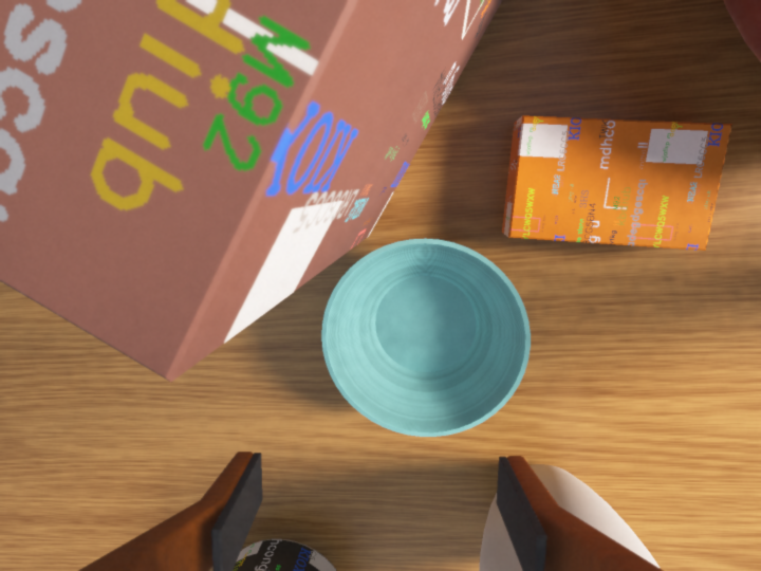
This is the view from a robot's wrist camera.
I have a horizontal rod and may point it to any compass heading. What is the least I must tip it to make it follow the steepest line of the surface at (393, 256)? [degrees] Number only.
56

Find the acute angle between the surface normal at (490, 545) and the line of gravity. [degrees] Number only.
83

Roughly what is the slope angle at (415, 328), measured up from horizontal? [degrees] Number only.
0

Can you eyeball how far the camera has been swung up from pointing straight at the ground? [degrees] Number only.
14

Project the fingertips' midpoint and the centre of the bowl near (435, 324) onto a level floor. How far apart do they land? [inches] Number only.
0.4

